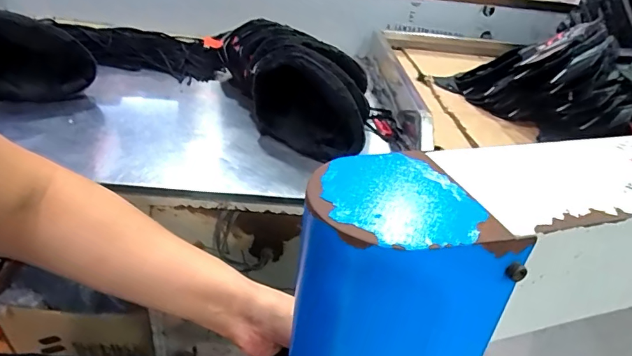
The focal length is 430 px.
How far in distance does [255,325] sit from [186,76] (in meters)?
0.625

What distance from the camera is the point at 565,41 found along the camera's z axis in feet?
2.425

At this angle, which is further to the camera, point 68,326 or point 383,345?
point 68,326

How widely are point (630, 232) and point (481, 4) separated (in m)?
0.954

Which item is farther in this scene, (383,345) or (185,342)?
(185,342)

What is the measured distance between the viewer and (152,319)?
68.3cm

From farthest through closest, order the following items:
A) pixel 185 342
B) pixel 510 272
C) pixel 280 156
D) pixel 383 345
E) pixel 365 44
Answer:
pixel 365 44 > pixel 185 342 > pixel 280 156 > pixel 383 345 > pixel 510 272

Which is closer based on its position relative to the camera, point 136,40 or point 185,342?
point 185,342

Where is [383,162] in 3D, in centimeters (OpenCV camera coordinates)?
(3.9, -0.9, 25.3)

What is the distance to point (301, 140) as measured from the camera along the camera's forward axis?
657 millimetres

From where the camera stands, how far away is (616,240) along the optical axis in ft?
0.787

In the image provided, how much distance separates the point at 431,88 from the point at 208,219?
1.685 feet

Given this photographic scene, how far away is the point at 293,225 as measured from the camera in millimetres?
589

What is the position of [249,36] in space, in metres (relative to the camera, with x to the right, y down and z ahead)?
(-0.120, -0.254, 0.776)

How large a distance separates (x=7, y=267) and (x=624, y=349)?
1.125 meters

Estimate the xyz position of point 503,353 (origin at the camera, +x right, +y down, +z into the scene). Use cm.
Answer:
(18.7, 17.4, 42.9)

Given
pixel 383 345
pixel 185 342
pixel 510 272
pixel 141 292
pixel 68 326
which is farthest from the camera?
pixel 68 326

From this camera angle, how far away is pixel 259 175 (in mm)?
586

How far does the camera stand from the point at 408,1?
1.050 m

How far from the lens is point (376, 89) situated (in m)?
0.875

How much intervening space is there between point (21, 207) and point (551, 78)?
2.296ft

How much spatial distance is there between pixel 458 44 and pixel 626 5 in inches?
13.09

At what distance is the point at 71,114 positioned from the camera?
68.8 centimetres
